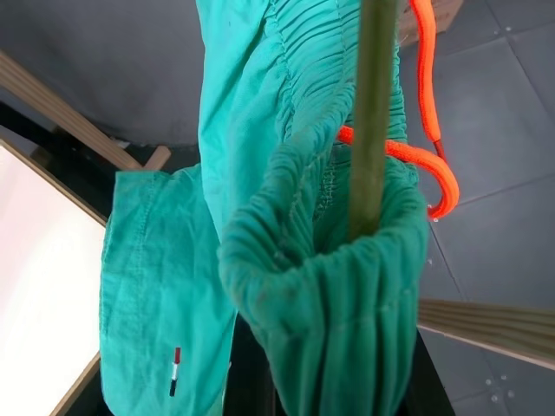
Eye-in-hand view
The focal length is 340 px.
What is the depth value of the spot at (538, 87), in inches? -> 39.5in
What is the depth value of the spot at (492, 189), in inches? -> 37.6in
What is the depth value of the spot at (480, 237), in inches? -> 37.5in
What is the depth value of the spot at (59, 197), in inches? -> 10.6in
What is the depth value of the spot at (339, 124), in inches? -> 3.3in
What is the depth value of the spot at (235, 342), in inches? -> 2.6in
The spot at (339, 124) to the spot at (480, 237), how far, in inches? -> 40.9in
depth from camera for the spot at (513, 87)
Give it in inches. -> 39.9in
